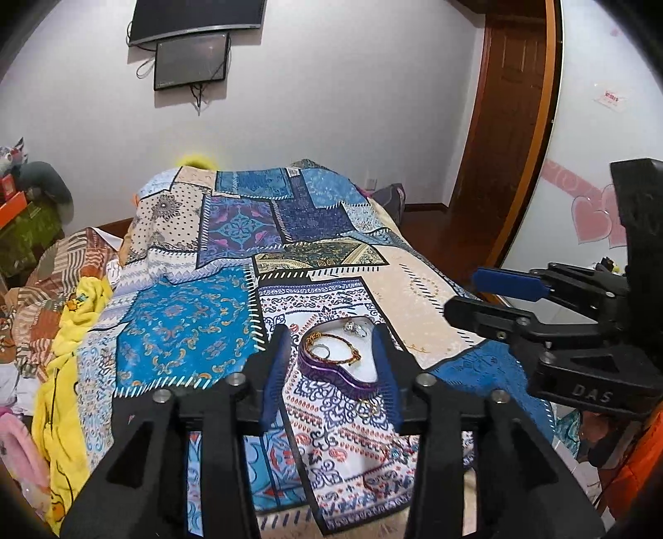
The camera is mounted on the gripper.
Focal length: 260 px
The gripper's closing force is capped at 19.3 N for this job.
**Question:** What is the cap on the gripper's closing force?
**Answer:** The closing force is capped at 19.3 N.

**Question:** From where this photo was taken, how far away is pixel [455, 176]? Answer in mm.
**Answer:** 1978 mm

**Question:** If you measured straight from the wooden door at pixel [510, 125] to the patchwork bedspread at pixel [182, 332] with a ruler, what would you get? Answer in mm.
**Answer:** 2121 mm

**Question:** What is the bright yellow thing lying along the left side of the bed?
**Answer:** It is a crumpled piece of yellow cloth.

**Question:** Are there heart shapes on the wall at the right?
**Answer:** Yes, there are pink hearts on the white wall at the right.

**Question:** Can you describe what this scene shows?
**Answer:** A gripper is reaching over a bed covered with a patchwork bedspread, with a small open box of jewelry between its jaws. Crumpled fabrics lie to the left, and a wooden door stands open at the back right. A dark screen and a flat dark panel are mounted on the pale wall behind the bed.

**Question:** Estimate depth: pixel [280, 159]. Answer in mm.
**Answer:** 1431 mm

